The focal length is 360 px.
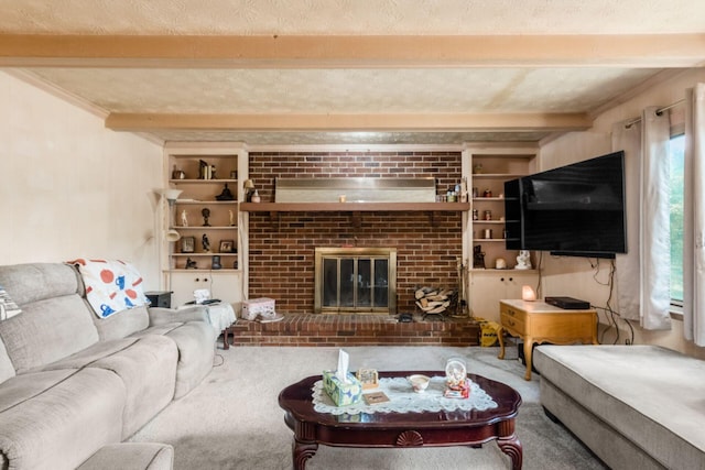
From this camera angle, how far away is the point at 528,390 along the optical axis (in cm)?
269

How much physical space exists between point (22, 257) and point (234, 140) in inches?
90.0

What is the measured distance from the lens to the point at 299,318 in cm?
403

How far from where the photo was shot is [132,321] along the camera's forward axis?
2787 millimetres

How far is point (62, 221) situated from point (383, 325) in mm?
2994

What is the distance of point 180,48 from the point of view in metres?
2.02

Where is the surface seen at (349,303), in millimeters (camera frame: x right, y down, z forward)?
(-33, 808, 4289)

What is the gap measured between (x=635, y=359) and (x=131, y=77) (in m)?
3.72

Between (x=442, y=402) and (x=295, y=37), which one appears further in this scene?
(x=295, y=37)

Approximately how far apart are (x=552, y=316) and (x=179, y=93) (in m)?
3.45

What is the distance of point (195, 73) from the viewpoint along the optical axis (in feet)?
8.23

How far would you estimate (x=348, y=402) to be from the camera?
1682mm

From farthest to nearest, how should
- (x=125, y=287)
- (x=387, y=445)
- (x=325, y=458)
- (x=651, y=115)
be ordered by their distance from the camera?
(x=125, y=287) → (x=651, y=115) → (x=325, y=458) → (x=387, y=445)

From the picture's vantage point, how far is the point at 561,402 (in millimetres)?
2107

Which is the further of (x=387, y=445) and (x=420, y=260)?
(x=420, y=260)

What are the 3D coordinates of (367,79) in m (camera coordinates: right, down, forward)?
(0.11, -1.11, 2.58)

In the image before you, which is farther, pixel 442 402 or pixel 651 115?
pixel 651 115

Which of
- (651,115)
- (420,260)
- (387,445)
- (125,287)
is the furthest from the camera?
(420,260)

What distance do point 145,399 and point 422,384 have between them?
1.60 m

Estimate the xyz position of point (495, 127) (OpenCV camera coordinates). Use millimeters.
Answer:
(1316, -996, 3344)

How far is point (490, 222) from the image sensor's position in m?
4.33

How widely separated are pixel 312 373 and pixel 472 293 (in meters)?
2.12

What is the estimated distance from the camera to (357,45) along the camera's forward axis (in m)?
2.00
